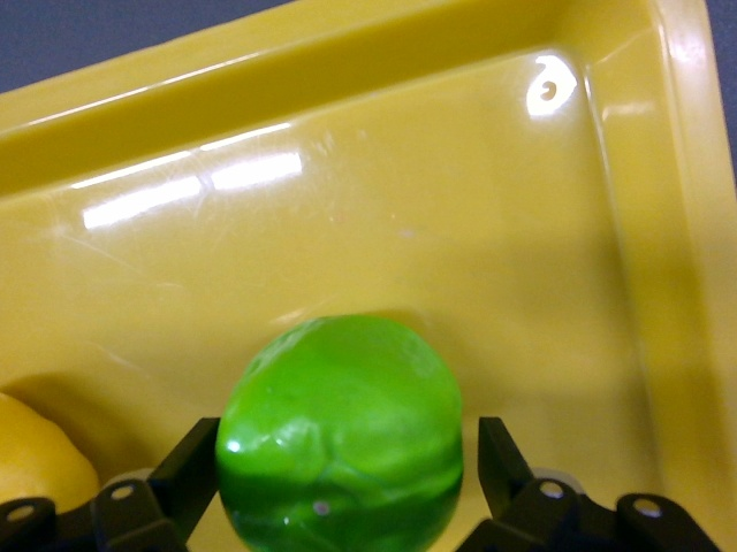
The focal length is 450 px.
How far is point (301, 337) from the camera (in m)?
0.138
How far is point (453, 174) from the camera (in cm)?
16.4
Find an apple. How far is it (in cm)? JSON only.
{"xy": [342, 435], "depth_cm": 11.7}
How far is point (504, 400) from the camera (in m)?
0.174
